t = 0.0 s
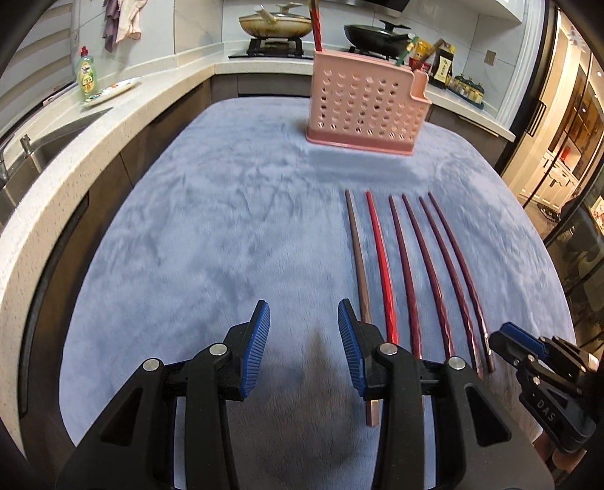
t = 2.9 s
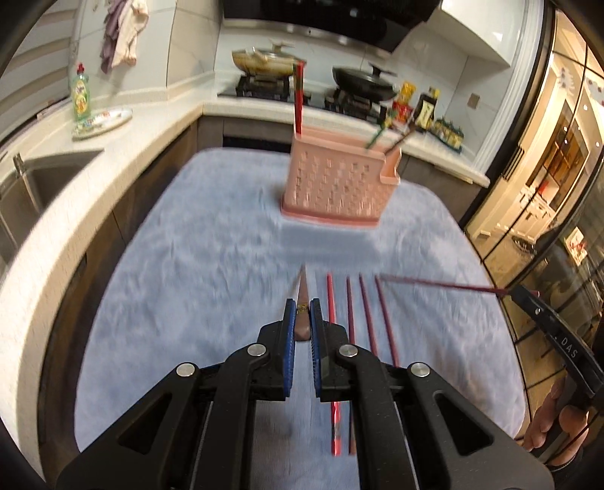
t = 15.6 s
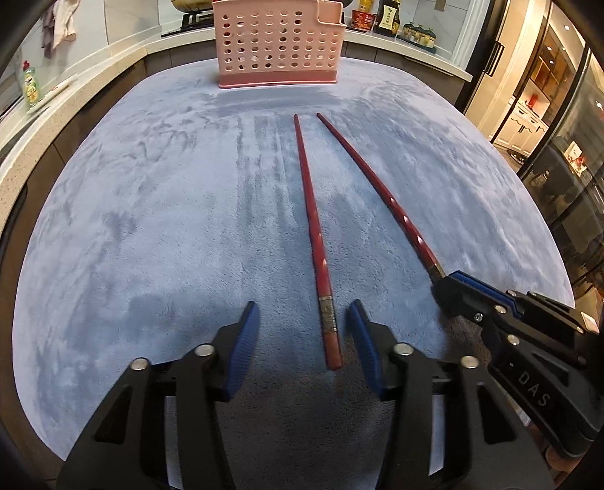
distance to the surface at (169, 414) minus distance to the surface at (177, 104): -0.16 metres
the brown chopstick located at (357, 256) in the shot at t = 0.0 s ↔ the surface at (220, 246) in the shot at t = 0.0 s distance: 0.13 metres
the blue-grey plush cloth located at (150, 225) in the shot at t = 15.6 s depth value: 0.14 metres
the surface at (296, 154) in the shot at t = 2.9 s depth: 0.32 metres
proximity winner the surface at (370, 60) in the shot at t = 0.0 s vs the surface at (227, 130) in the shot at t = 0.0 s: the surface at (370, 60) in the shot at t = 0.0 s
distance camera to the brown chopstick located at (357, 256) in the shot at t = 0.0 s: 0.21 metres
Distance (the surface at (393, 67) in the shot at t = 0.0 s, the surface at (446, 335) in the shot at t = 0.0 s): 0.32 metres
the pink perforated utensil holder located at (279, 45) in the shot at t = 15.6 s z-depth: 0.23 metres
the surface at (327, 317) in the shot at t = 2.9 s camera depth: 0.28 metres
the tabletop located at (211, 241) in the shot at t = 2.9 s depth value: 0.32 metres
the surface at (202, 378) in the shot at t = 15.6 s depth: 0.06 metres
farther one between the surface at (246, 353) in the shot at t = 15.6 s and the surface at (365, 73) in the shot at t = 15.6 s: the surface at (365, 73) in the shot at t = 15.6 s
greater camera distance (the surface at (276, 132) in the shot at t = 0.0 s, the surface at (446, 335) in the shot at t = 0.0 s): the surface at (276, 132) in the shot at t = 0.0 s
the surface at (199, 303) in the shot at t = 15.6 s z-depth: 0.12 metres
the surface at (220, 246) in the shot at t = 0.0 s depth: 0.20 metres
